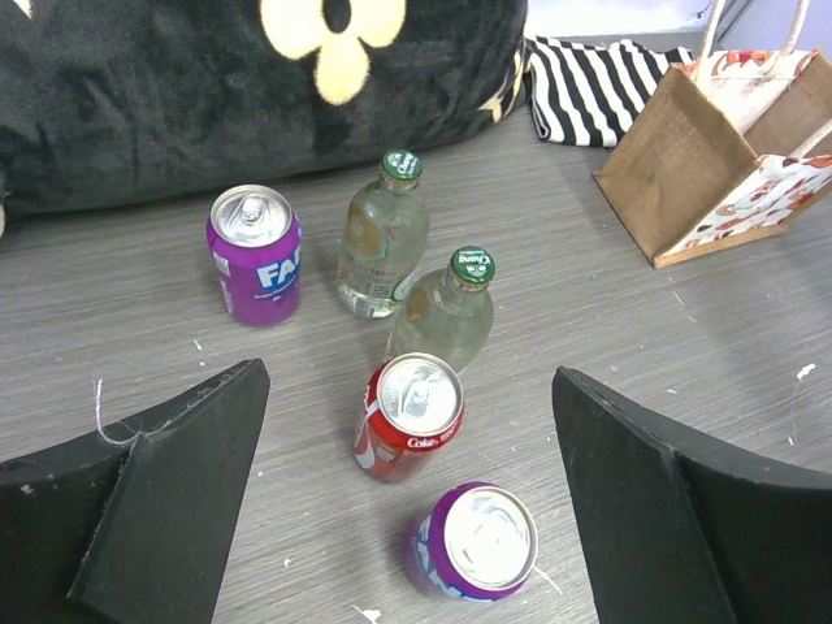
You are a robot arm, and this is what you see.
> What's the depth to the bottle at column 388, row 221? Use a full sentence.
The bottle at column 388, row 221 appears at a camera distance of 35.0 centimeters.
> Teleop here, how wide is the bottle at column 388, row 221 so I can set the jaws? Use a full sentence.
The estimated width of the bottle at column 388, row 221 is 6.1 centimeters.
> How wide does the purple can at column 252, row 230 measure? Use a full sentence.
In reality, the purple can at column 252, row 230 is 6.1 centimeters wide.
> between the red can at column 411, row 415 and the canvas bag at column 723, row 159 which is further from camera
Use a full sentence.
Measured from the camera, the farther of the red can at column 411, row 415 and the canvas bag at column 723, row 159 is the canvas bag.
> Need depth of the purple can at column 252, row 230 from the camera. Use a full sentence.
Seen from the camera, the purple can at column 252, row 230 lies at a depth of 34.6 centimeters.
